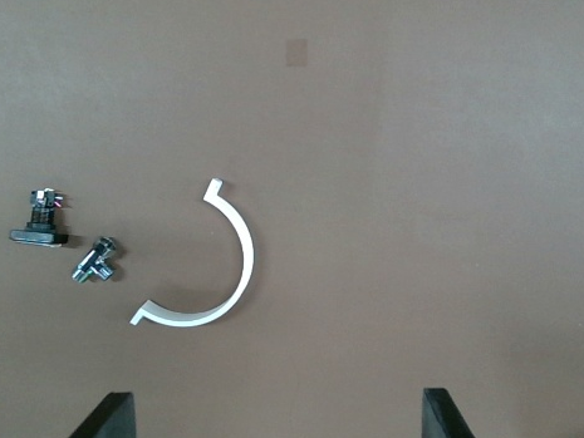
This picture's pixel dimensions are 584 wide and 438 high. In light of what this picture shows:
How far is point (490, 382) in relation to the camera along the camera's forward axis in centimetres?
56.9

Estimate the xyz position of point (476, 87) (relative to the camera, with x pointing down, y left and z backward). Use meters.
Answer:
(-0.145, -0.203, -0.526)

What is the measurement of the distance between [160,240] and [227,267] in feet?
0.281

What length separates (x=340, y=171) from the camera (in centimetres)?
55.0

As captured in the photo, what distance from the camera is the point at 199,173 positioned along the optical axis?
0.562 meters

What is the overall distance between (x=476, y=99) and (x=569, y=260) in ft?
0.701

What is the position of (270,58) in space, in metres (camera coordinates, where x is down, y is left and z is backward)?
(-0.178, 0.023, -0.538)

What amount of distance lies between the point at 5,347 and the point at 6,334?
0.016 m

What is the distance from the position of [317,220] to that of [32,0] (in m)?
0.402

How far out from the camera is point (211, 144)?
556 mm

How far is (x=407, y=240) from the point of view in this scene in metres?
0.555

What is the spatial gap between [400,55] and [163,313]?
0.399 meters

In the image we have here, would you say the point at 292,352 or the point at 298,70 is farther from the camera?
the point at 292,352

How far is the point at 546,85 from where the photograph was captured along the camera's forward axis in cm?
52.0

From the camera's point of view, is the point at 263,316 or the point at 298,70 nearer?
the point at 298,70

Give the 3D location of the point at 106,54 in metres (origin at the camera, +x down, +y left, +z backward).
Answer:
(-0.185, 0.208, -0.551)

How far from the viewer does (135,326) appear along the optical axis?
1.943 feet

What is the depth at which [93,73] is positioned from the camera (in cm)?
55.5

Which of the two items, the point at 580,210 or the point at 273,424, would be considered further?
the point at 273,424

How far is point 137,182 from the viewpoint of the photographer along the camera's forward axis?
56.8cm

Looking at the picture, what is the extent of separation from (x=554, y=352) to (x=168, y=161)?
1.648 feet
